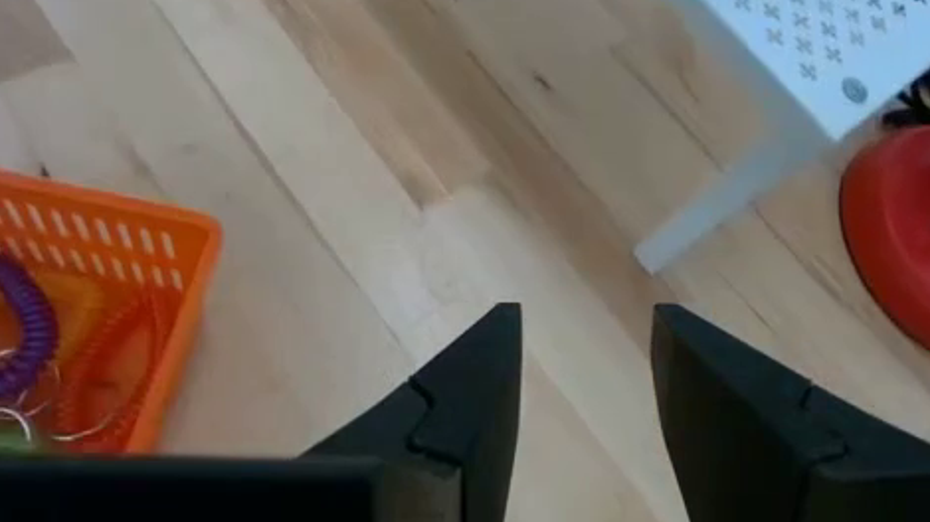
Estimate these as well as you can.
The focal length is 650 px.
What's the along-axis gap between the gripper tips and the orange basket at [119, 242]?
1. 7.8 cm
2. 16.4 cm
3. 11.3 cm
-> 3
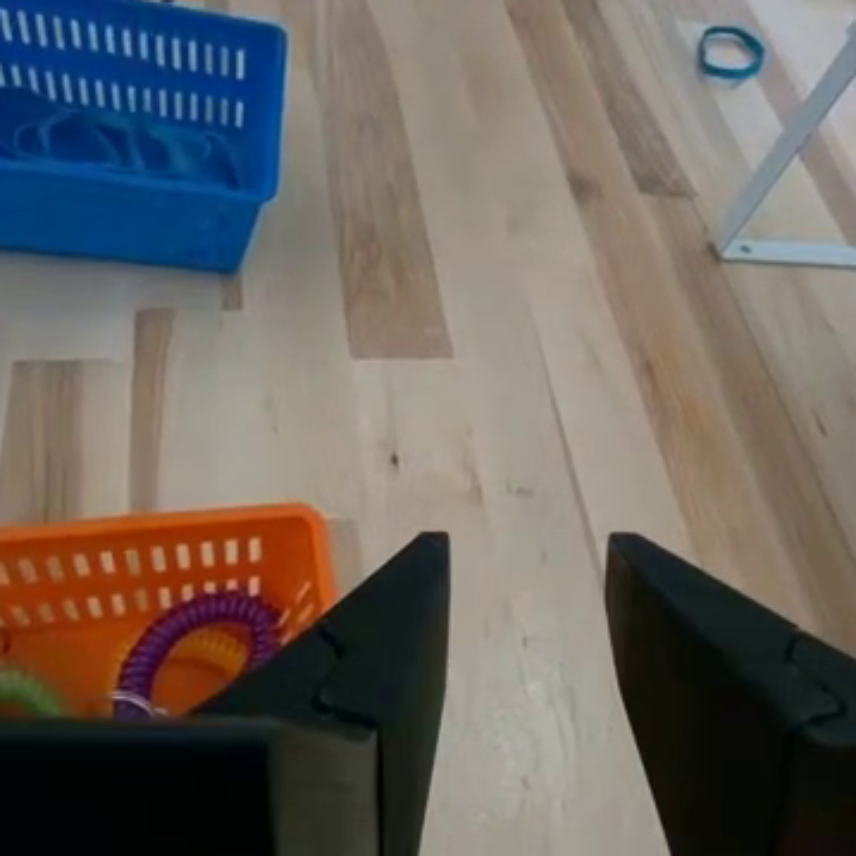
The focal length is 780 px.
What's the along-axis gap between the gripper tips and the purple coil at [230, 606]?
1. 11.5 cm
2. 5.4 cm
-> 1
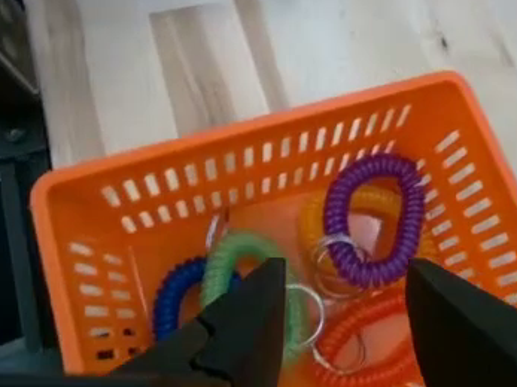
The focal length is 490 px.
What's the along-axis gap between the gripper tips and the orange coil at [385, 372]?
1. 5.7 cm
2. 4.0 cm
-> 1
